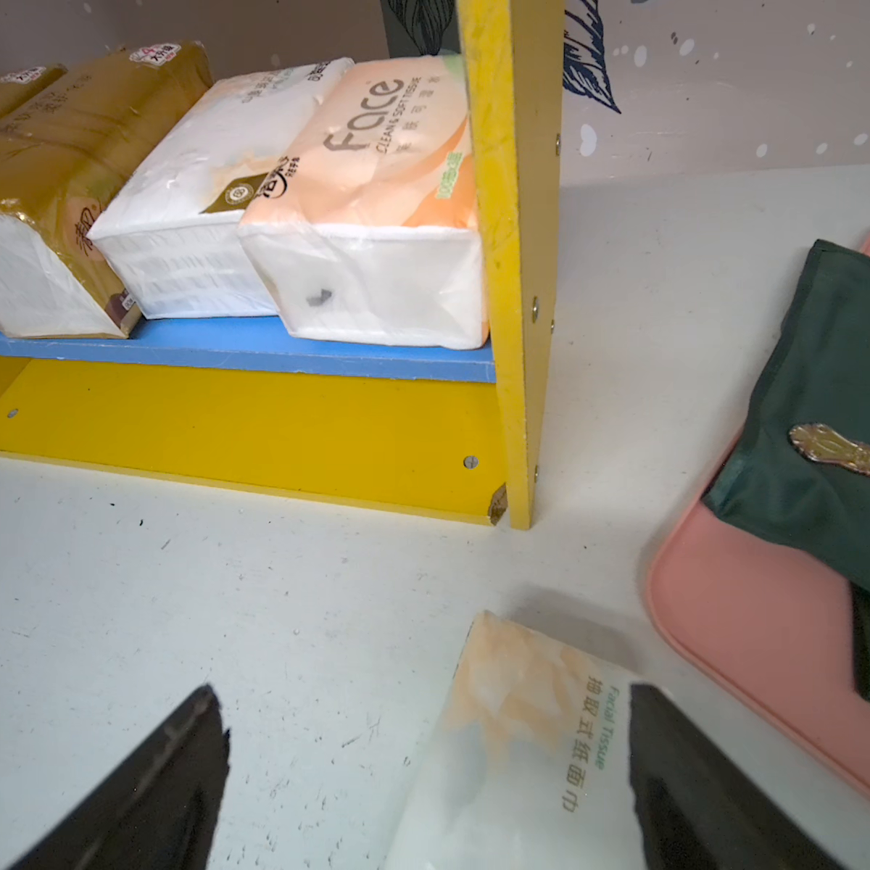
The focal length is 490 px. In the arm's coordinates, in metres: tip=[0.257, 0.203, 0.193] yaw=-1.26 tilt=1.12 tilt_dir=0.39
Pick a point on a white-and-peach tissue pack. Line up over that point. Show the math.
White-and-peach tissue pack: at (521, 752)
Where the gripper would land: (476, 771)
Error right in the picture ≈ 0.018 m
Error up in the picture ≈ 0.006 m
Picture right, in the arm's axes = (cos(yaw), sin(yaw)) = (cos(-1.26), sin(-1.26)) = (0.306, -0.952)
Picture up, in the arm's axes = (-sin(yaw), cos(yaw)) = (0.952, 0.306)
Move = error right × picture right + error up × picture up = 0.018 × (0.306, -0.952) + 0.006 × (0.952, 0.306) = (0.011, -0.015) m
New position = tip + move = (0.257, 0.203) + (0.011, -0.015) = (0.268, 0.188) m
Length of the move = √(0.011² + (-0.015)²) = 0.019 m
Already lined up (within 0.02 m)? 0.019 < 0.02, so yes
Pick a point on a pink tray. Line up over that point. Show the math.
Pink tray: at (739, 603)
Where the gripper would land: (476, 771)
Error right in the picture ≈ 0.137 m
Error up in the picture ≈ 0.071 m
Picture right, in the arm's axes = (cos(yaw), sin(yaw)) = (cos(-1.26), sin(-1.26)) = (0.306, -0.952)
Picture up, in the arm's axes = (-sin(yaw), cos(yaw)) = (0.952, 0.306)
Move = error right × picture right + error up × picture up = 0.137 × (0.306, -0.952) + 0.071 × (0.952, 0.306) = (0.110, -0.109) m
New position = tip + move = (0.257, 0.203) + (0.110, -0.109) = (0.367, 0.094) m
Length of the move = √(0.110² + (-0.109)²) = 0.155 m
Already lined up (within 0.02 m)? 0.155 ≥ 0.02, so no
